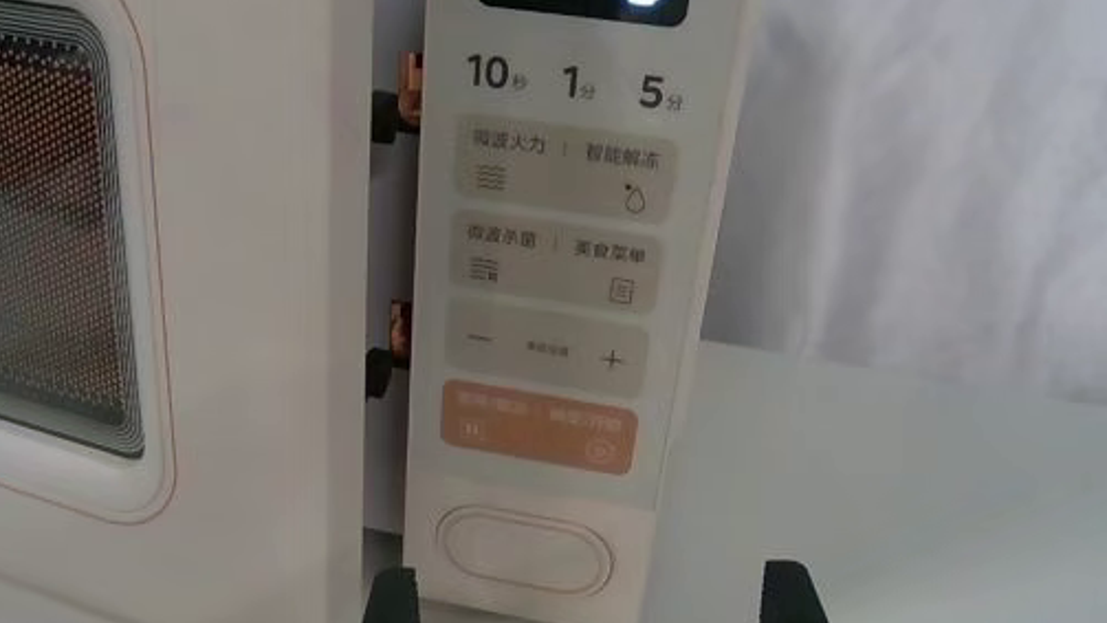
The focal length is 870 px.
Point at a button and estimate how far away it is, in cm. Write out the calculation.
Location: (533, 551)
Edge pixels: (439, 533), (609, 568)
Apparent size = √((609 − 439)² + (568 − 533)²) = 174 px
True size ≈ 5.6 cm
Depth = focal length × true size ÷ apparent size = 870 × 5.6 ÷ 174 = 28.0 cm
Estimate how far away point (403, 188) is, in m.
0.245
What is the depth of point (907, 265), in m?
0.594
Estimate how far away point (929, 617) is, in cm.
33.6
